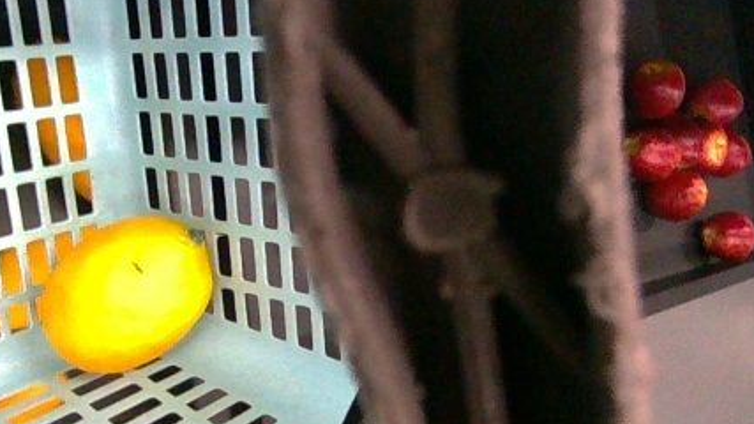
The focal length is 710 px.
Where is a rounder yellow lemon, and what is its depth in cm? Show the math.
Location: (126, 295)
Edge pixels: (63, 358), (189, 232)
Apparent span = sqrt((189 - 63)^2 + (358 - 232)^2) = 178 px
Actual span: about 7.7 cm
Distance = focal length * actual span / apparent span = 710 * 7.7 / 178 = 30.7 cm
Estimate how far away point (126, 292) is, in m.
0.301
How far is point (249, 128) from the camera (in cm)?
28.6
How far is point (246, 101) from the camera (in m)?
0.282
